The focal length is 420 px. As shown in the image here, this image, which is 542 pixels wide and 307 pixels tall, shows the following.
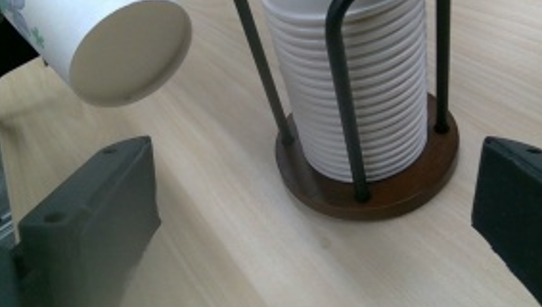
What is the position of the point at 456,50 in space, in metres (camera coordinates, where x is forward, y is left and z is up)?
(0.293, -0.134, 0.074)

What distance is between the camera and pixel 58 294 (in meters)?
0.066

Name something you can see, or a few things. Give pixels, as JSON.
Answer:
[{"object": "black wire holder", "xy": [351, 94]}]

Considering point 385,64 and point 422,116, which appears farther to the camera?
point 422,116

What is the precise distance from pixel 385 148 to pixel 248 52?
194 millimetres

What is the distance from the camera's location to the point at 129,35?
6.07 inches

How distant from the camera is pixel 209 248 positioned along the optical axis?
235mm

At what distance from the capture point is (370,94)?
183 millimetres

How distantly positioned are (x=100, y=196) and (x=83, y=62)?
0.313ft

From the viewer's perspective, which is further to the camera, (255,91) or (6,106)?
(6,106)

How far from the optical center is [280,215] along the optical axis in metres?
0.238

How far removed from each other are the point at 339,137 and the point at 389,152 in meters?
0.029

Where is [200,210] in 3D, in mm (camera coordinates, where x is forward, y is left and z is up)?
(256, 43, -34)

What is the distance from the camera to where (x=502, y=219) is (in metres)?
0.088

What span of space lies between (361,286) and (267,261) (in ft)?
0.163

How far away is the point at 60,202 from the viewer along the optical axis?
6.9 cm

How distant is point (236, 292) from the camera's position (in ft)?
0.701

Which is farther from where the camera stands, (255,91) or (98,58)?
(255,91)
